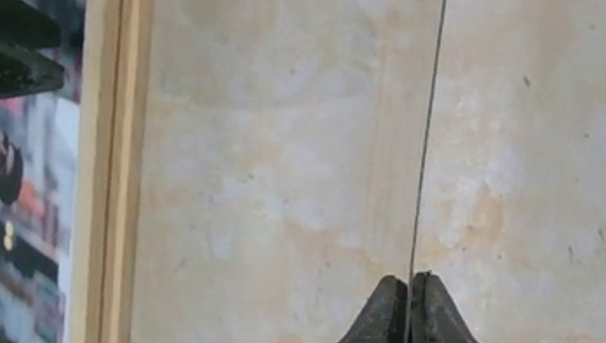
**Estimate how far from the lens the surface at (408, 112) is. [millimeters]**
261 millimeters

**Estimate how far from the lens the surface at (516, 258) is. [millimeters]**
234 millimeters

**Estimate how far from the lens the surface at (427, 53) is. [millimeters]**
252 millimeters

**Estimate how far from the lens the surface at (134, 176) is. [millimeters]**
374 millimeters

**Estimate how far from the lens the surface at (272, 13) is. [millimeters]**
303 millimeters

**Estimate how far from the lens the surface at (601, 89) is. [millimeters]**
210 millimeters

